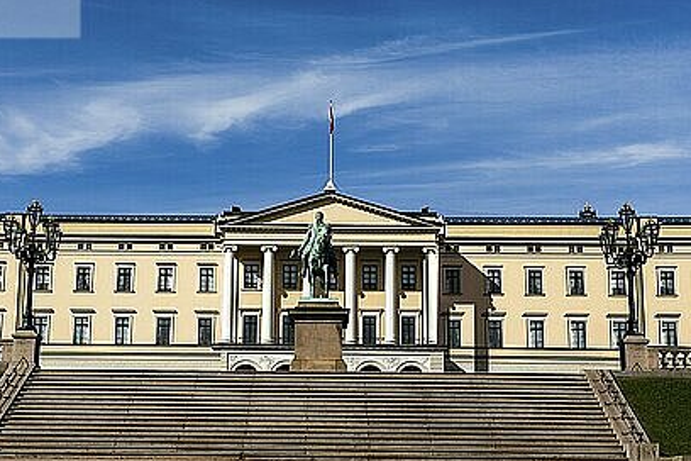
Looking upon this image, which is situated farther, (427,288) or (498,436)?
(427,288)

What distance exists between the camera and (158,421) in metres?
30.1

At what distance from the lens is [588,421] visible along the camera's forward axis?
3094 cm

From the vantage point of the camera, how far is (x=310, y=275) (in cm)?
4465

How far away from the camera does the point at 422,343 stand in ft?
259

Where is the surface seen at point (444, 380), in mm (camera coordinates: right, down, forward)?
(3176, 4811, 34602)

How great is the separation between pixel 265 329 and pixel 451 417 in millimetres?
49432

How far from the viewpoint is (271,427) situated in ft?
96.9

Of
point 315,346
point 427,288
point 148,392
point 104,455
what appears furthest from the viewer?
point 427,288

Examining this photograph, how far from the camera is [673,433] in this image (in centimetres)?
3035

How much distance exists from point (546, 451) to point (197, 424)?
9.51m

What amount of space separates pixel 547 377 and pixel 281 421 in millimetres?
10492

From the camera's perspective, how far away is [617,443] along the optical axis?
29.0 m

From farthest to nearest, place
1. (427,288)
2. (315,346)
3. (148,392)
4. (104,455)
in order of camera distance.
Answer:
(427,288)
(315,346)
(148,392)
(104,455)

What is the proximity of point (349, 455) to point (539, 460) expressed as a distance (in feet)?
15.9

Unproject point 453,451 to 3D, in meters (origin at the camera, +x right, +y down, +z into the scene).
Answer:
(2.80, 5.76, 28.09)

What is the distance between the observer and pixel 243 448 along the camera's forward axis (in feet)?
92.0

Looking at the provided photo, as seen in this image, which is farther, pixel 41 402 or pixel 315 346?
pixel 315 346

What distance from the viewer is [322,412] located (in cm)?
3102

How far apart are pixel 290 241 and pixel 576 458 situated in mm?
52984

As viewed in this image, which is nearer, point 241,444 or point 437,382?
point 241,444

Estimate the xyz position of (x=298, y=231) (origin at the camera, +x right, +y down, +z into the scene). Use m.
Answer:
(-3.44, 0.07, 79.73)

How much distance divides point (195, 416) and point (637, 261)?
20.5 metres
